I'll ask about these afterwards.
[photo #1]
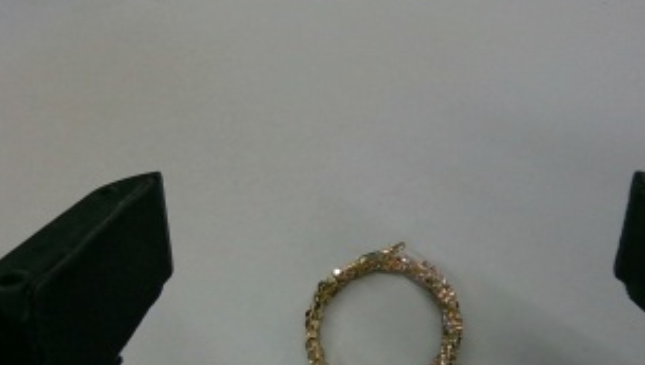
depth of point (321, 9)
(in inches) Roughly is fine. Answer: 10 inches
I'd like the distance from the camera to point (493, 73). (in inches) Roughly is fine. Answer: 8 inches
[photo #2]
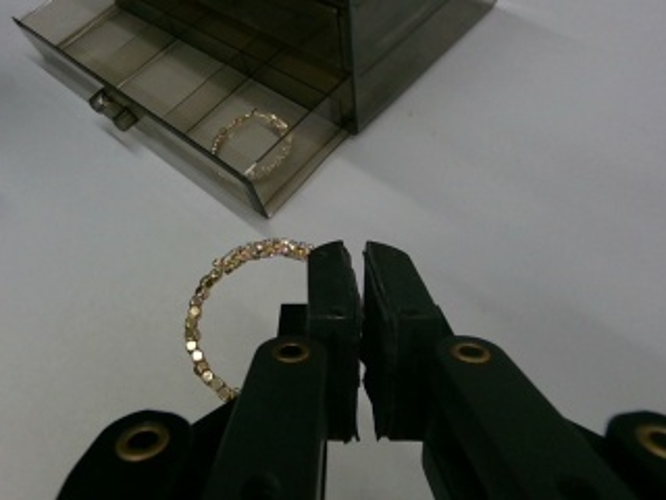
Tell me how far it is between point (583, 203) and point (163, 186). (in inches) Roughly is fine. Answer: 8 inches
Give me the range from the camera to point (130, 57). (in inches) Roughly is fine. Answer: 12 inches
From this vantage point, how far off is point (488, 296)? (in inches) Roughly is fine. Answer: 7 inches
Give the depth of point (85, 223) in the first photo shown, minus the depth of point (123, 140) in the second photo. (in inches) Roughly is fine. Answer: -7 inches
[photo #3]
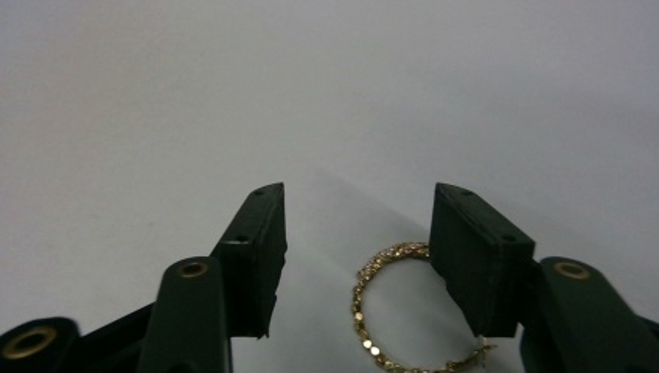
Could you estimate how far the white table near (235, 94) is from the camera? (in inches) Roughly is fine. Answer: 7 inches
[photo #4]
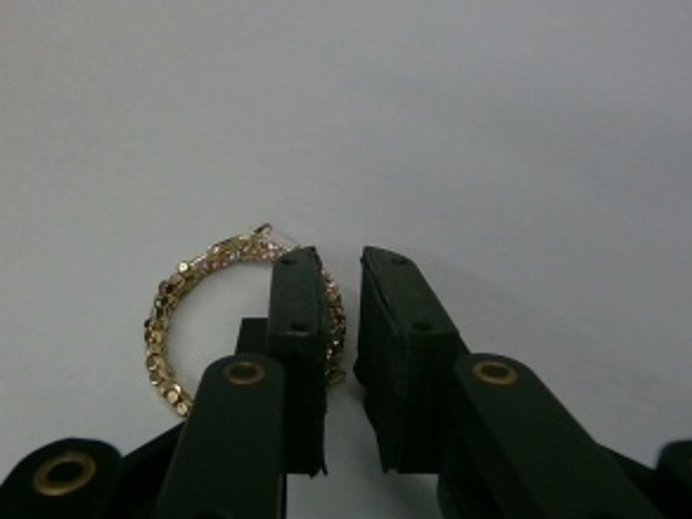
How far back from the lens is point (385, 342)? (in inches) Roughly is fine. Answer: 3 inches
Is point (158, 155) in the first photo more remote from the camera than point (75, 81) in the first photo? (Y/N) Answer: N
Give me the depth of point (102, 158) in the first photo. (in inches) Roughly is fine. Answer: 9 inches
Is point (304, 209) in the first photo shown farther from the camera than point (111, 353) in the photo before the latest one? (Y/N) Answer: Y
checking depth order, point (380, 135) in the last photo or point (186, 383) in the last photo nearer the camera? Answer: point (186, 383) in the last photo
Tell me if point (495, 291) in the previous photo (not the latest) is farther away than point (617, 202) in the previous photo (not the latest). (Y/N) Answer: N
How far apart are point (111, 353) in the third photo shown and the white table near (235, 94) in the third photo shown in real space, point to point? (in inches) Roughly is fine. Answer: 5 inches
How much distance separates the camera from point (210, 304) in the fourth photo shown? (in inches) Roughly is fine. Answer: 5 inches
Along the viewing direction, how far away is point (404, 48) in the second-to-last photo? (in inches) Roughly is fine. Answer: 7 inches
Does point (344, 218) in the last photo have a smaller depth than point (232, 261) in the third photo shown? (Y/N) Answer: N
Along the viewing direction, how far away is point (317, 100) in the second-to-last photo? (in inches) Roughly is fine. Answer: 6 inches
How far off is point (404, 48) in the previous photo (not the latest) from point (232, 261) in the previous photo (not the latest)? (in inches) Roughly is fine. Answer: 6 inches
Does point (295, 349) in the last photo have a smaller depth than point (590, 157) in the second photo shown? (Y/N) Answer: Y
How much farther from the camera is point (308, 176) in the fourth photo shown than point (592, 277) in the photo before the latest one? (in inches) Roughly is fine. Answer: 3 inches
